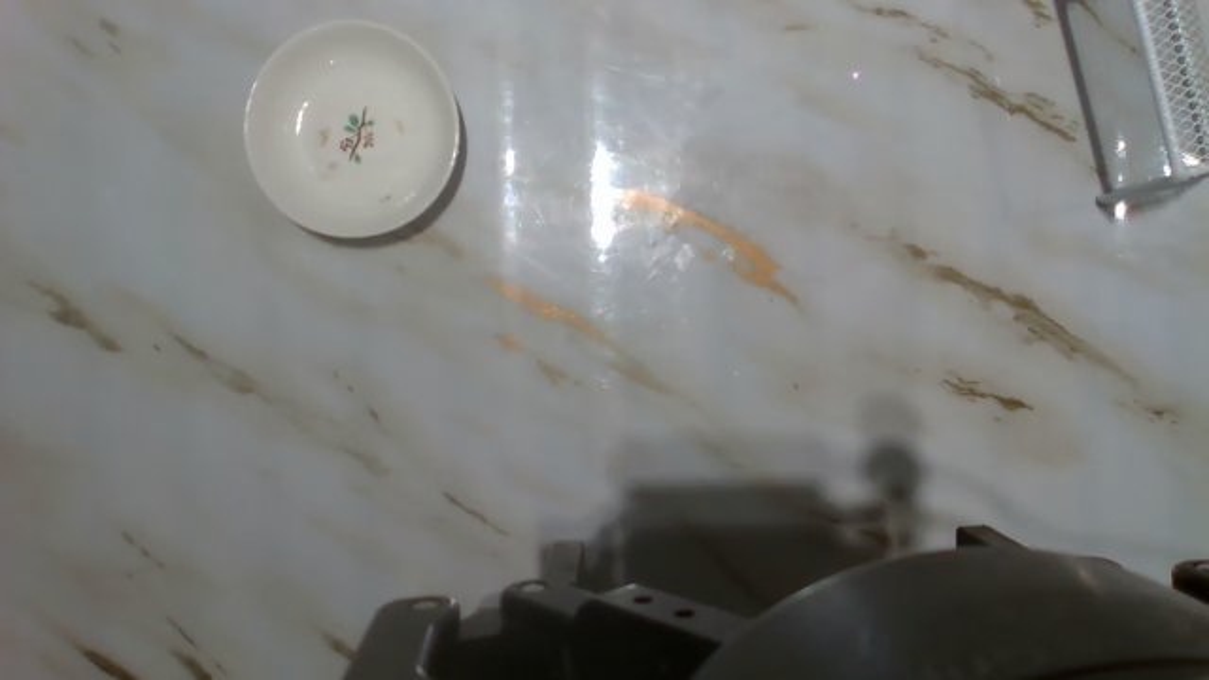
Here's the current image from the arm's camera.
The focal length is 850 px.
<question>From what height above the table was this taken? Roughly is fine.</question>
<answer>43 cm</answer>
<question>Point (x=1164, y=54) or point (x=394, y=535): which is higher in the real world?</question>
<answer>point (x=1164, y=54)</answer>
